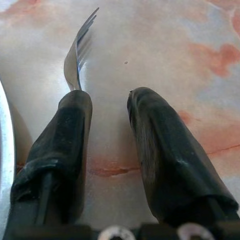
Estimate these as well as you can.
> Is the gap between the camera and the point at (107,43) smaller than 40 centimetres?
Yes.
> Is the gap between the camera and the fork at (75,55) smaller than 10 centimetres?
No.
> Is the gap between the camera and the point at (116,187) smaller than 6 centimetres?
No.
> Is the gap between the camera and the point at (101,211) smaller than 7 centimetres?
No.
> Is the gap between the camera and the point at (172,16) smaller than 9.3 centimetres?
No.
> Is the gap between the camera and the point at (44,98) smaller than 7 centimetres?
No.
